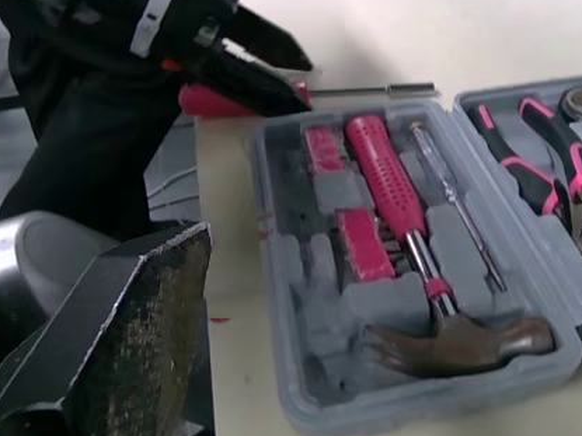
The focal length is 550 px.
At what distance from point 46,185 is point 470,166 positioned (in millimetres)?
735

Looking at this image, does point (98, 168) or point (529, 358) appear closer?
point (529, 358)

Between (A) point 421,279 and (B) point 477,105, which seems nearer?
(A) point 421,279

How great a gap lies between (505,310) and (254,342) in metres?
0.109

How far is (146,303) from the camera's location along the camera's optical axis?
2.93 inches

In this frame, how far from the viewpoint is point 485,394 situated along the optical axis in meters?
0.200

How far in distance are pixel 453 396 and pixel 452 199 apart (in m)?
0.111

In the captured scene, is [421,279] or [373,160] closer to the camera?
[421,279]

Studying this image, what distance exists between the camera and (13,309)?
371mm

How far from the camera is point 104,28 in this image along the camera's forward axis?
13.89 inches

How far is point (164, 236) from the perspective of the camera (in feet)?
0.290

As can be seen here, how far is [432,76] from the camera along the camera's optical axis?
390mm

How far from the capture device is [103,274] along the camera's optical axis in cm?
7.4

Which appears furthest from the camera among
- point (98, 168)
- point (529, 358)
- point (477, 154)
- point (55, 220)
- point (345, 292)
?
point (98, 168)

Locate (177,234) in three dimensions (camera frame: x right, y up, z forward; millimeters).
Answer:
(-18, -3, 91)

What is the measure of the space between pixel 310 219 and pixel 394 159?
60 millimetres

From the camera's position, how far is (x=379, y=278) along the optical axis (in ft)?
0.803

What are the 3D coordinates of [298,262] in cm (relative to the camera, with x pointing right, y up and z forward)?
(0.4, -2.1, 26.0)

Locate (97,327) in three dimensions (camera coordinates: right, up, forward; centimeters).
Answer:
(-2.2, -1.2, 6.5)

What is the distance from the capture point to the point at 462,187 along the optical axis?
0.285 metres

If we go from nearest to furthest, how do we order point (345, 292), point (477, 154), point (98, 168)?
point (345, 292), point (477, 154), point (98, 168)

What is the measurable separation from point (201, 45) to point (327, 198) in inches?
5.24

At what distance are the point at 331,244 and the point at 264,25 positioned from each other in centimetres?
19.6
